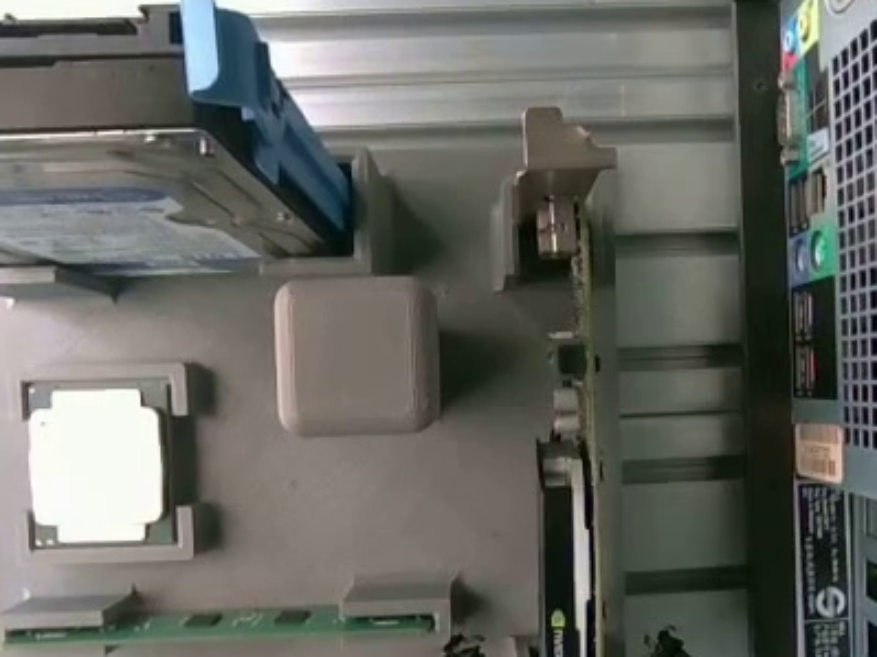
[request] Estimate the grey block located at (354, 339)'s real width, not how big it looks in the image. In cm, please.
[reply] About 3.0 centimeters.
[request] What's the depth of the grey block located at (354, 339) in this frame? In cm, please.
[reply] Looks like 15.8 centimeters.
